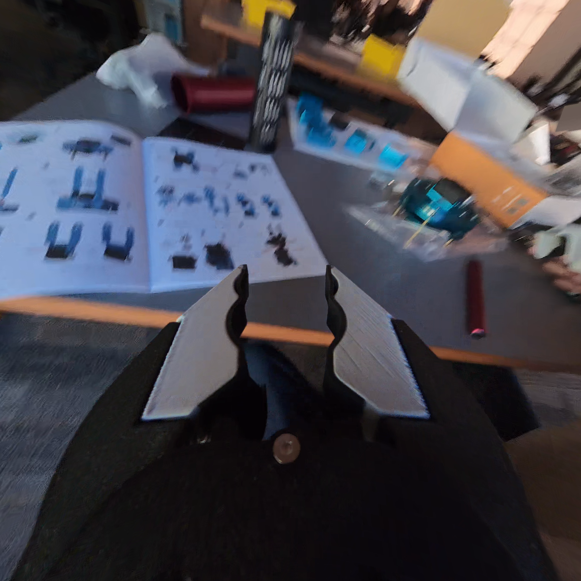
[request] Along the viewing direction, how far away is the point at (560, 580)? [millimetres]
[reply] 169
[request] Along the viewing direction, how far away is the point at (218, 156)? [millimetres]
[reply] 412
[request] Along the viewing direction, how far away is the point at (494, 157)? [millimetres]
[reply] 733
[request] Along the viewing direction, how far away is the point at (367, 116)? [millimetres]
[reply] 2316
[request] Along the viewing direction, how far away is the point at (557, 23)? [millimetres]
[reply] 4464
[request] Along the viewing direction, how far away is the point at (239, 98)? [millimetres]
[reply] 507
